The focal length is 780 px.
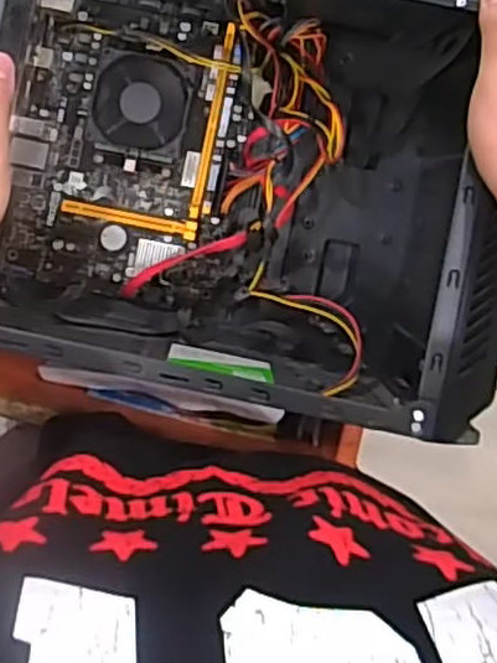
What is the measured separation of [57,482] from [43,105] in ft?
1.024

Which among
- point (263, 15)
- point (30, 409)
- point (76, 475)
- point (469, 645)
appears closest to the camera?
point (469, 645)

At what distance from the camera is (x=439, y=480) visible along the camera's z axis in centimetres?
151.3

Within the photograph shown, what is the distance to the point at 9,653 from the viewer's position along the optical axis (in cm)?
27.8

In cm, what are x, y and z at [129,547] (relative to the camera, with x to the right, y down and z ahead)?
(-5.2, 8.9, 35.7)

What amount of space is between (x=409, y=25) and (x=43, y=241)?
0.316m

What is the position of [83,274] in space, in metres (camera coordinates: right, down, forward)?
(-0.129, -0.046, 0.601)

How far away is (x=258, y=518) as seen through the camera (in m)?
0.396

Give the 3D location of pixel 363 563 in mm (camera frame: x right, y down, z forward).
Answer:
(48, 96, 369)

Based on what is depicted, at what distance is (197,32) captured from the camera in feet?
1.865

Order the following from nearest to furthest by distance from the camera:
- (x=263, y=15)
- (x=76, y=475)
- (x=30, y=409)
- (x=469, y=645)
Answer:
(x=469, y=645) < (x=76, y=475) < (x=263, y=15) < (x=30, y=409)

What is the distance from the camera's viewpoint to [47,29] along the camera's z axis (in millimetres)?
561

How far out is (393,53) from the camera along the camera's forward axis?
0.572 meters

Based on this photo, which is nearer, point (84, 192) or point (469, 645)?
point (469, 645)

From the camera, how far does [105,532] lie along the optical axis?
36.7 cm

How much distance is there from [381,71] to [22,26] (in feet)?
0.898

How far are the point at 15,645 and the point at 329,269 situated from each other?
0.409m

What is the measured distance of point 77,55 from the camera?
56.8 centimetres

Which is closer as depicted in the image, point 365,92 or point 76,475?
point 76,475

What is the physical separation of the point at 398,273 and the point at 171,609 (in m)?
0.371

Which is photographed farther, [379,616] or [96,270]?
[96,270]

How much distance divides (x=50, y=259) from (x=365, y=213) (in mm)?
250

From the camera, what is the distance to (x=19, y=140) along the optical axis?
55.5 centimetres
